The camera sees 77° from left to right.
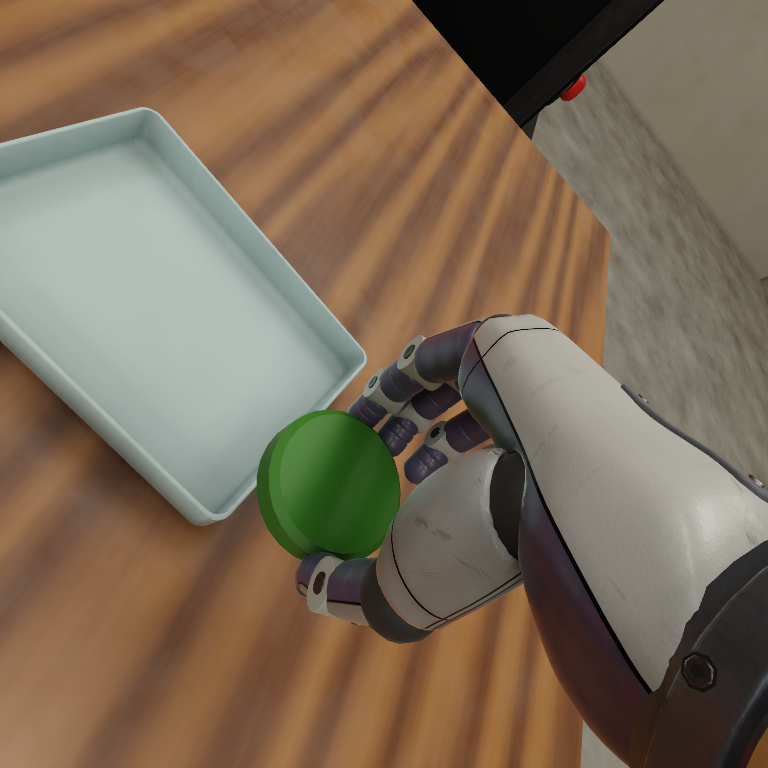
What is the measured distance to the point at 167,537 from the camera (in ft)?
0.862

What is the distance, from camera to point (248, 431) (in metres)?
0.308

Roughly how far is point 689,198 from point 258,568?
5666mm

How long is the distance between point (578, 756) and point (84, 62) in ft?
2.084

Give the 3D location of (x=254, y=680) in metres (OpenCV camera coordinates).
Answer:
(-0.071, 0.163, 0.265)

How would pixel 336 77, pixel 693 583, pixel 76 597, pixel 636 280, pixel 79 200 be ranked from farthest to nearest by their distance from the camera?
1. pixel 636 280
2. pixel 336 77
3. pixel 79 200
4. pixel 76 597
5. pixel 693 583

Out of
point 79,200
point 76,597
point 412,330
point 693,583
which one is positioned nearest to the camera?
point 693,583

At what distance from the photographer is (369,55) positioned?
554mm

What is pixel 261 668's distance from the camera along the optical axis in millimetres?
269

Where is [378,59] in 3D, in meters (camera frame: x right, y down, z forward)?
(-0.006, -0.378, 0.563)

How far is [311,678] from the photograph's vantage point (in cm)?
28.4

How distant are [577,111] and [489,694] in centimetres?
402.6

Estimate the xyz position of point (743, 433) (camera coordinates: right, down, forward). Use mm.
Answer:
(2459, 339, 3302)

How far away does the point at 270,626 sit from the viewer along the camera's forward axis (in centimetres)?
28.0

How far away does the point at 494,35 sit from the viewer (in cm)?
123.8

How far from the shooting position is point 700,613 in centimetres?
6.2

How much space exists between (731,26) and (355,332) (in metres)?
5.283

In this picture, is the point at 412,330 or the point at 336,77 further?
the point at 336,77

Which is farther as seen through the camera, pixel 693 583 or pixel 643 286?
pixel 643 286

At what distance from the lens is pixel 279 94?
1.438 feet

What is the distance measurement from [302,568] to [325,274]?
0.278 meters

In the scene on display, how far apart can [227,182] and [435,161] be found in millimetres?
285

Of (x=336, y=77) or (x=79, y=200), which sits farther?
(x=336, y=77)
